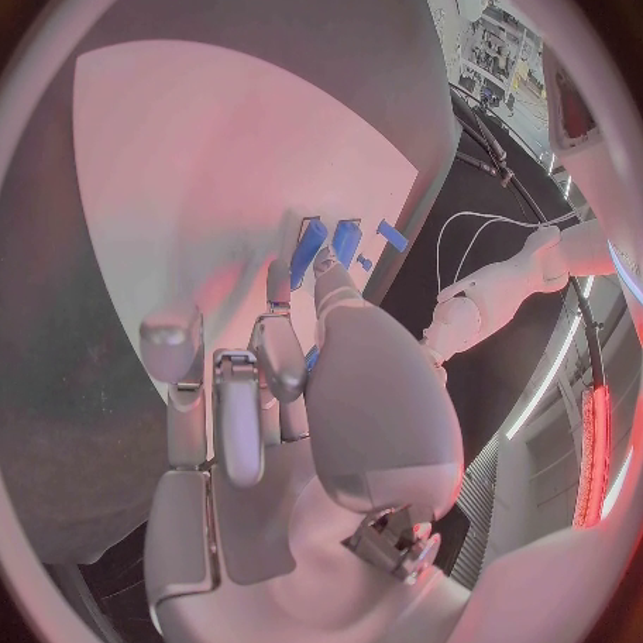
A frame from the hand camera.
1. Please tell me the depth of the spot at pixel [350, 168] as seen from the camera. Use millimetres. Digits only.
144
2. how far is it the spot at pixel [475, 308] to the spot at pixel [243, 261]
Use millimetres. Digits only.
403
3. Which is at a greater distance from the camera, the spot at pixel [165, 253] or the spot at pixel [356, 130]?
spot at pixel [356, 130]
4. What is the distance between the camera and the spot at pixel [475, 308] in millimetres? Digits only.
307
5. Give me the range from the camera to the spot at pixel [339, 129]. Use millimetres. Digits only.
109
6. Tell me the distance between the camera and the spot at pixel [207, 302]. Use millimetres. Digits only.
108
